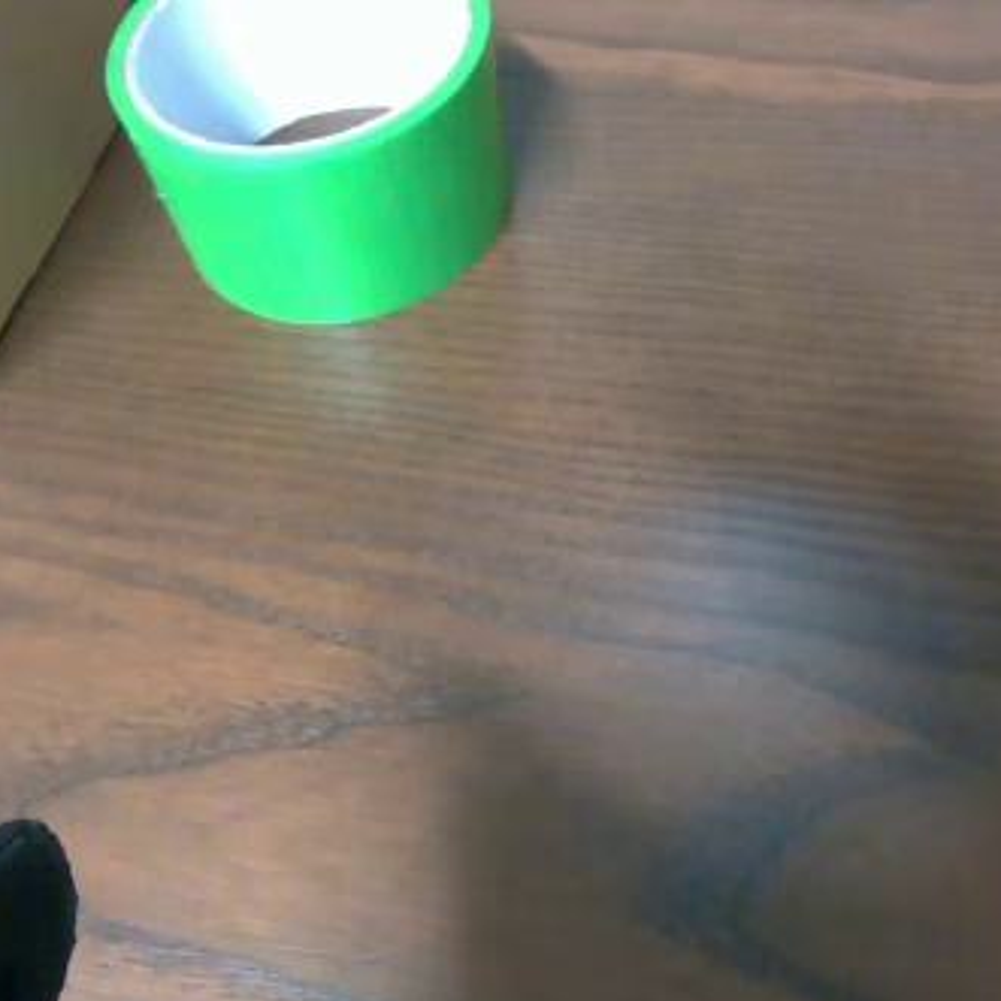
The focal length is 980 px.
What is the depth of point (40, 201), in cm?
25.4
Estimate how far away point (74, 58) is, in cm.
25.8
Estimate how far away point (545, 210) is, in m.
0.256
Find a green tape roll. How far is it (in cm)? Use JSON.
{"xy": [340, 225], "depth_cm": 21.6}
